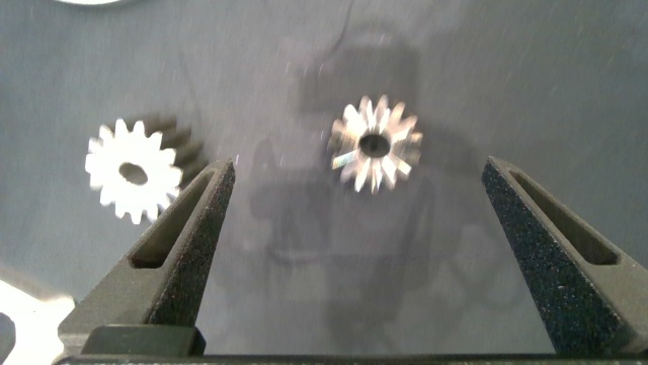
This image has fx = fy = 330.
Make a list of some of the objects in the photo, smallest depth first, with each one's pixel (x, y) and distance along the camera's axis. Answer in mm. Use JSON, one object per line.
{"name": "metal bevel gear", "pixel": [376, 146], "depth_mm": 152}
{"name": "white plastic gear", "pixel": [104, 158], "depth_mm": 159}

